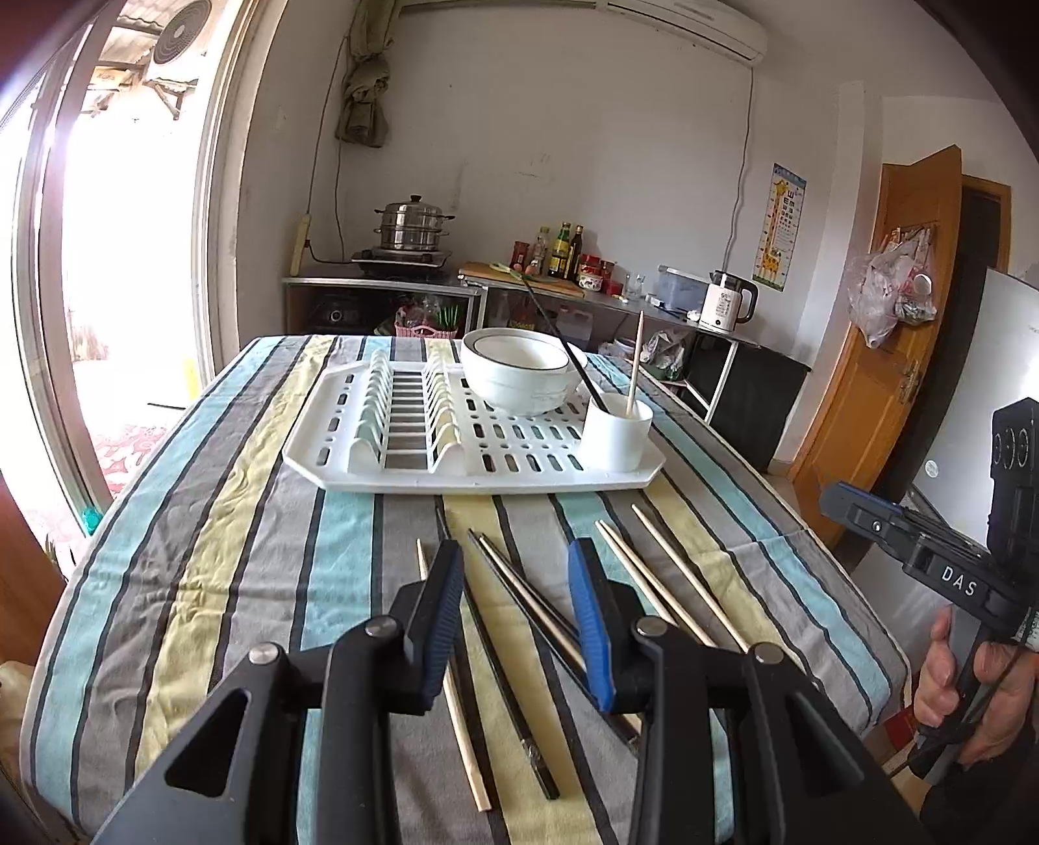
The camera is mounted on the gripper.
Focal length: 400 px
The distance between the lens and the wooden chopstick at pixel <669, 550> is 323 millimeters.
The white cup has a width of 65 millimeters.
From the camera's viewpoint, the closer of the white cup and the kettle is the white cup.
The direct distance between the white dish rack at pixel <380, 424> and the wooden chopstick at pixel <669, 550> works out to 303 millimeters.
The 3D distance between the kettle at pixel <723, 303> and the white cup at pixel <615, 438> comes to 1274 millimeters.
